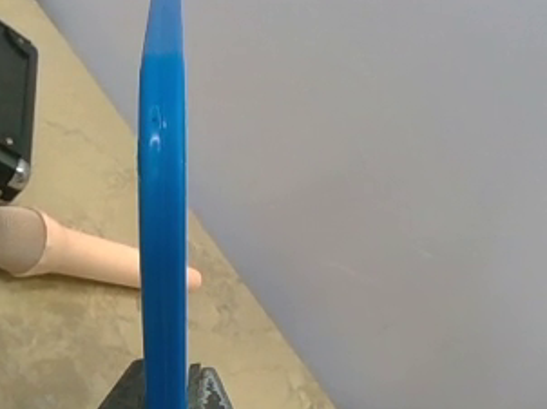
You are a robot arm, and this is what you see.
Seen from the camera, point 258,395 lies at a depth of 25.4 inches.
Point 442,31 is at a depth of 29.2 inches.
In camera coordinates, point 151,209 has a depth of 3.5 inches.
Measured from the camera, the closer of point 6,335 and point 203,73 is point 6,335.
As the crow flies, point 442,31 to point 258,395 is 16.0 inches.
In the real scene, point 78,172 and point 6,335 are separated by 9.7 inches, point to point.
